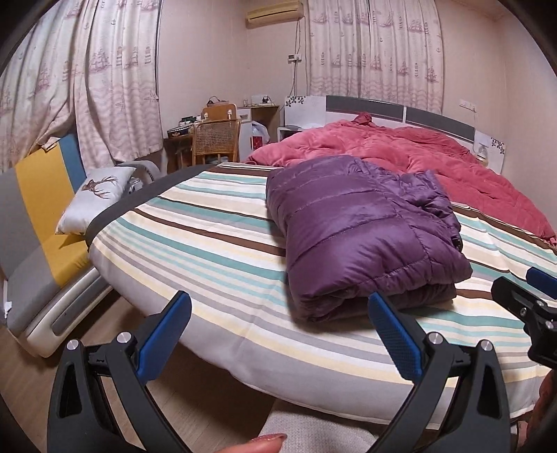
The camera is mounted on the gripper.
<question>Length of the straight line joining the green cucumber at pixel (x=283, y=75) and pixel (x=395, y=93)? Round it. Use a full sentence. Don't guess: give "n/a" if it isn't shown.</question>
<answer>n/a</answer>
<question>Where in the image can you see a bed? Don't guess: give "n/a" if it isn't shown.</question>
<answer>(x=216, y=244)</answer>
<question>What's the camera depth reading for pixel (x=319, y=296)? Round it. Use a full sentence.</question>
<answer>Looking through the camera, pixel (x=319, y=296) is about 22 cm away.</answer>
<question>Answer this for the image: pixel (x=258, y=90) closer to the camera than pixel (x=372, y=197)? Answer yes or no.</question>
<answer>No</answer>
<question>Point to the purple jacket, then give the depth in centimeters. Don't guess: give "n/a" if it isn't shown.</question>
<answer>(x=361, y=230), 24 cm</answer>
